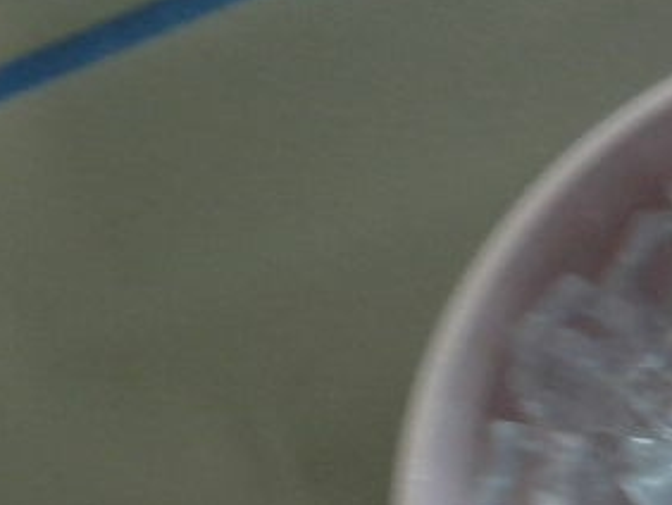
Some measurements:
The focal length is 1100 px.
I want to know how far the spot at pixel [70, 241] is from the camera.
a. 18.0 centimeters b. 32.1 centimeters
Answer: b
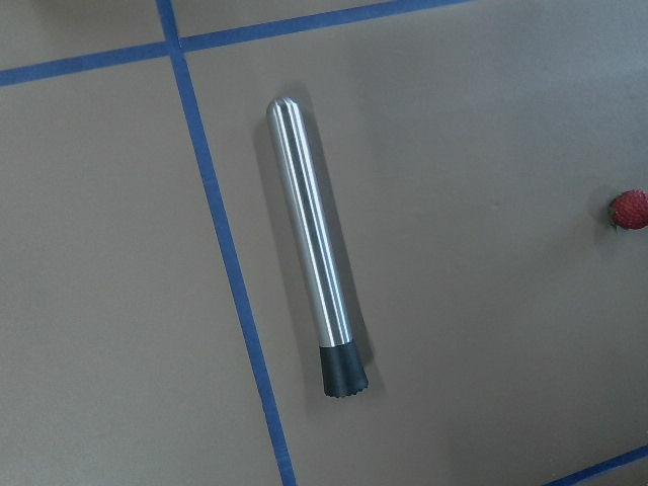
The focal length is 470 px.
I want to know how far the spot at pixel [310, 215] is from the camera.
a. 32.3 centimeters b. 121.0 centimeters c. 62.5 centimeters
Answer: a
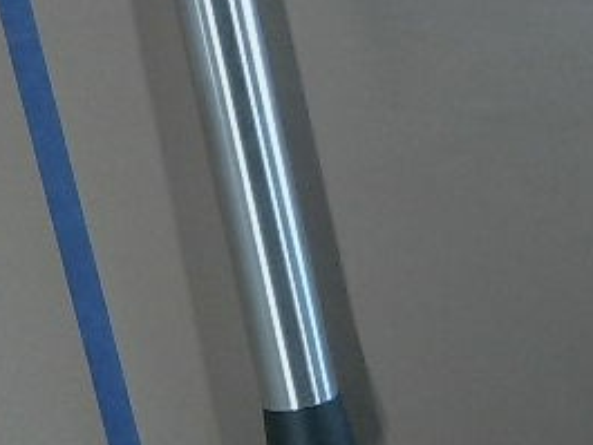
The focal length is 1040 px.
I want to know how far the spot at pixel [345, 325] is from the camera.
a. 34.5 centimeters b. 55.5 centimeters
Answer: a
